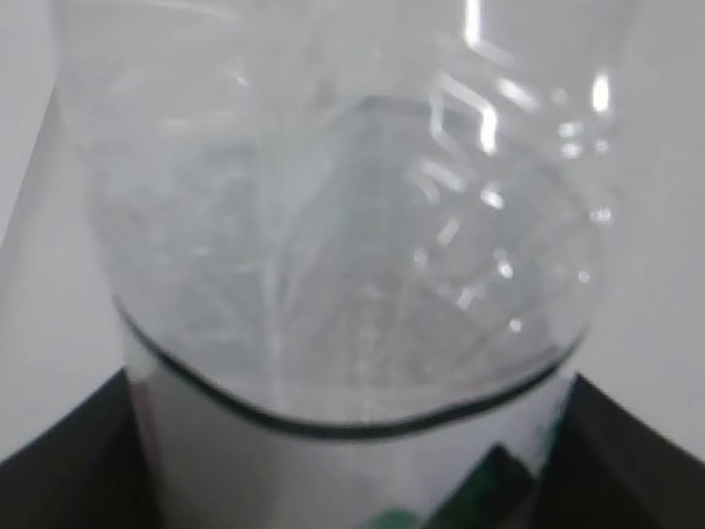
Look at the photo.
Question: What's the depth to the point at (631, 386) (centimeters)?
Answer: It's about 29.3 cm away.

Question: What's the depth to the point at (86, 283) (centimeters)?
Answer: It's about 41.1 cm away.

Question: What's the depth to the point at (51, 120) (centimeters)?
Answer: It's about 42.4 cm away.

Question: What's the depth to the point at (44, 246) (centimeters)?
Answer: It's about 42.0 cm away.

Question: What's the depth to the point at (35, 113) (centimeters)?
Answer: It's about 45.8 cm away.

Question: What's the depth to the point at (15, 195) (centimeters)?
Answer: It's about 45.4 cm away.

